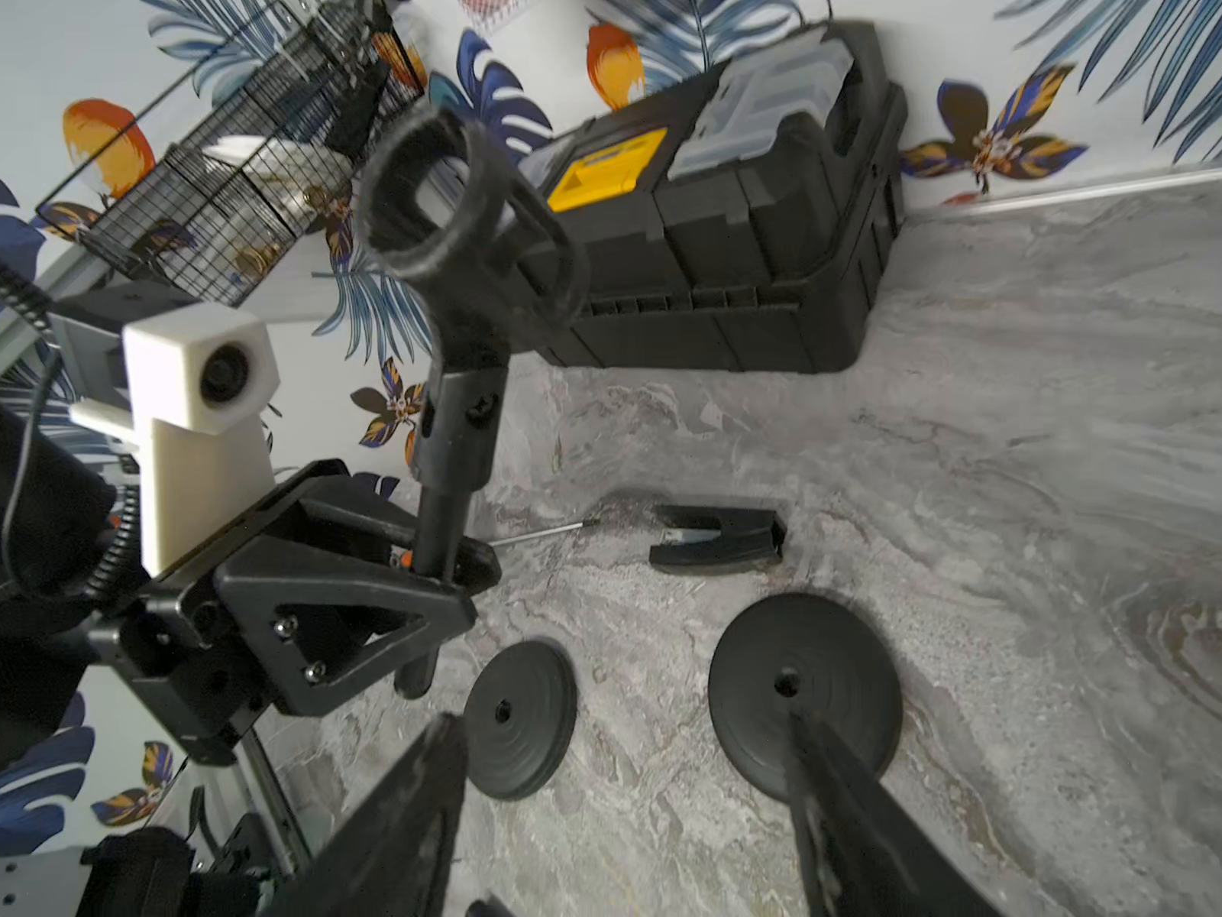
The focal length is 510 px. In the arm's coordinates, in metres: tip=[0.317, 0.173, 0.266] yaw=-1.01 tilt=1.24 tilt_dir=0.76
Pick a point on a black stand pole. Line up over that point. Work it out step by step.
Black stand pole: pixel (445, 508)
Spot straight below the gripper: (882, 870)
Gap right in the picture ≈ -0.069 m
Gap up in the picture ≈ 0.071 m
Picture right, in the arm's axes = (cos(yaw), sin(yaw)) = (cos(-1.01), sin(-1.01)) = (0.532, -0.847)
Picture up, in the arm's axes = (-sin(yaw), cos(yaw)) = (0.847, 0.532)
Move = gap right × picture right + gap up × picture up = -0.069 × (0.532, -0.847) + 0.071 × (0.847, 0.532) = (0.023, 0.096) m
Target = tip + move = (0.317, 0.173) + (0.023, 0.096) = (0.340, 0.269) m
Length of the move = √(0.023² + 0.096²) = 0.099 m
Lined up before the move (within 0.02 m)? 0.099 ≥ 0.02, so no
